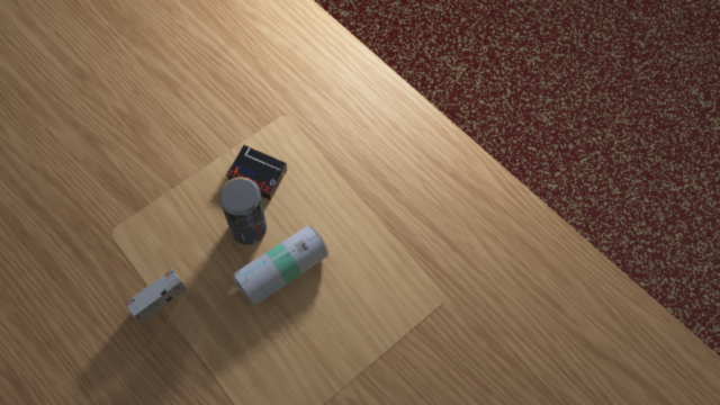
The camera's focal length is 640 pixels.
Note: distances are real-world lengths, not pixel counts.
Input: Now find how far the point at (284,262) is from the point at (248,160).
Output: around 0.178 m
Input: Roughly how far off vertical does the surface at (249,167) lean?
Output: around 90°
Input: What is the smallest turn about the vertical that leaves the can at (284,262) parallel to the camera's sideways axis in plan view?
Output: around 36°
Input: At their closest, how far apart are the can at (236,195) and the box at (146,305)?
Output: around 0.095 m
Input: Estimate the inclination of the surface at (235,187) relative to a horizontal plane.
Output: around 1°
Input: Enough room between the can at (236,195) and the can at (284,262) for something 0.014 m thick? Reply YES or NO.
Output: YES
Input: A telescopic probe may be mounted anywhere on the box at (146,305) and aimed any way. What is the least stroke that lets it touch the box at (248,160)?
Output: around 0.162 m
